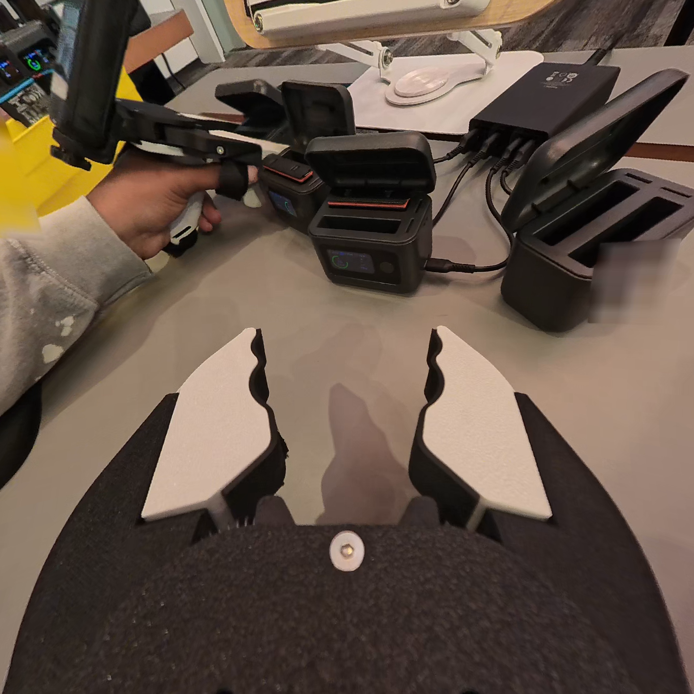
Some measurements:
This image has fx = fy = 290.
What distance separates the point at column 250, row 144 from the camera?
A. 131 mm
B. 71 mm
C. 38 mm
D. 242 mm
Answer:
D. 242 mm
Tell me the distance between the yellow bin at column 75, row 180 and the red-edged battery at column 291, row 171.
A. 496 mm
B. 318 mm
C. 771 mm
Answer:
B. 318 mm
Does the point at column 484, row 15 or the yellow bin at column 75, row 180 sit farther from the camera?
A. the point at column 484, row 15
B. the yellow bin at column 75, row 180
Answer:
B. the yellow bin at column 75, row 180
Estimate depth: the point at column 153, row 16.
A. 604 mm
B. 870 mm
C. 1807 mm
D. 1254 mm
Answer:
A. 604 mm
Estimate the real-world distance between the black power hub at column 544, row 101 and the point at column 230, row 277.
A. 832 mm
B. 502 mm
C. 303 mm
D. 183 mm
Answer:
C. 303 mm
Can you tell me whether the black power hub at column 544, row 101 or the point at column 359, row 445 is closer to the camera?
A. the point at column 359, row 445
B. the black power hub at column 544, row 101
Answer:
A. the point at column 359, row 445
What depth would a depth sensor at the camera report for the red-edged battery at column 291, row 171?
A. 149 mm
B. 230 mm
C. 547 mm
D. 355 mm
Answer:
B. 230 mm
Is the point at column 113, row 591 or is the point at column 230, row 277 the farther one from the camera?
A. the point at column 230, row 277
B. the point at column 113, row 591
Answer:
A. the point at column 230, row 277
